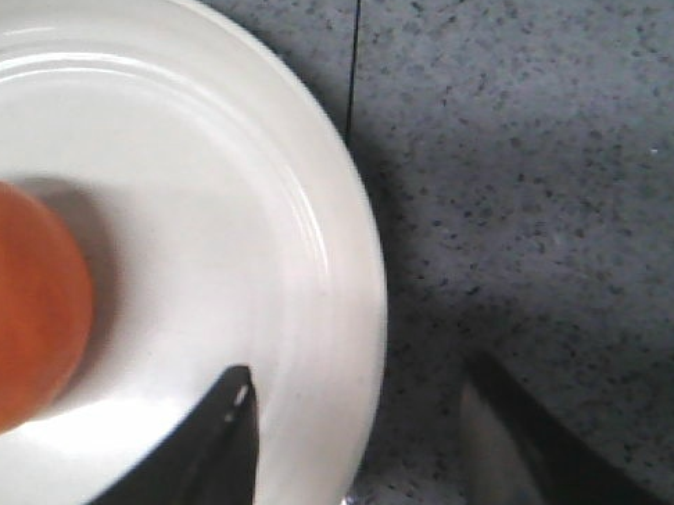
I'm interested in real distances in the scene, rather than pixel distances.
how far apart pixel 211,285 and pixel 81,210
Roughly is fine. 0.05 meters
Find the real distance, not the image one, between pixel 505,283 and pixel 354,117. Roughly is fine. 0.07 meters
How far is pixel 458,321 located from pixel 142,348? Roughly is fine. 0.10 meters
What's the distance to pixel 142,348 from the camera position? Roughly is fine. 0.22 meters
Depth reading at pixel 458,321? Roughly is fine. 0.21 meters
